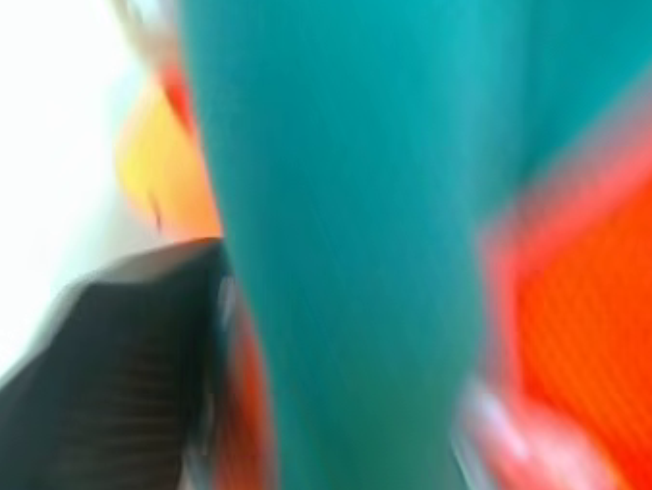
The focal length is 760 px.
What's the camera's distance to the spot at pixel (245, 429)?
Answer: 8.3 cm
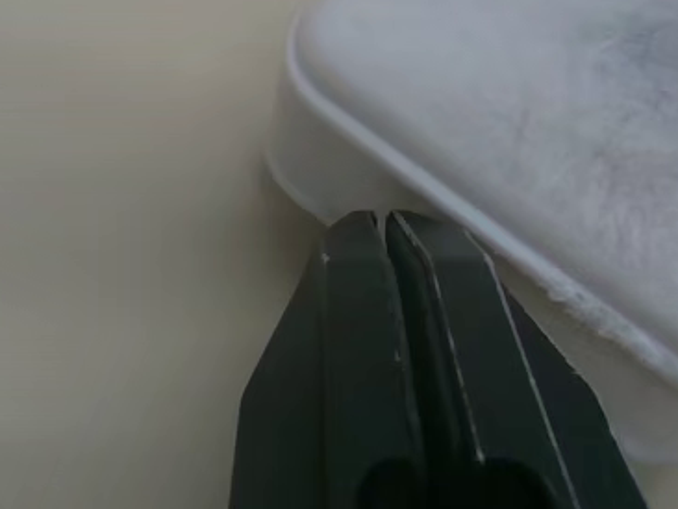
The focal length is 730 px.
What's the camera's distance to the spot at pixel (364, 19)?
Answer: 10.3 cm
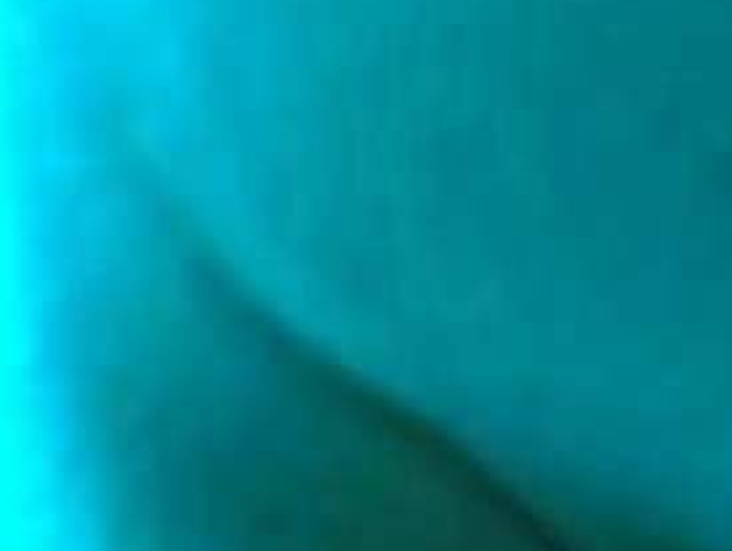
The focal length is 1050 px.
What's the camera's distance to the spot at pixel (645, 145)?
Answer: 4.9 cm
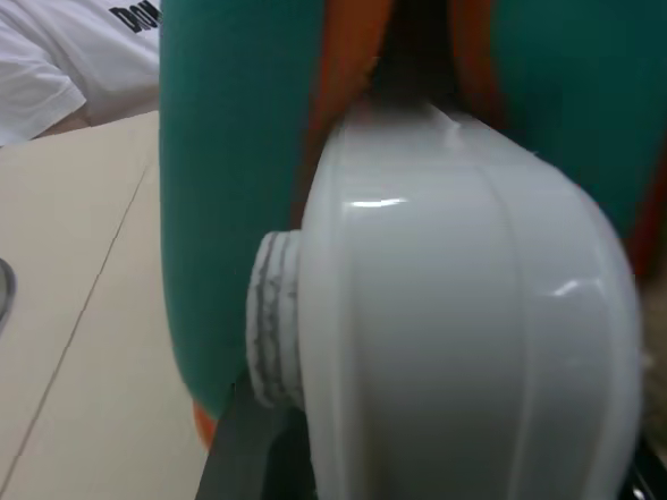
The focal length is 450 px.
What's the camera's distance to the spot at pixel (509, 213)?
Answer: 6.6 cm
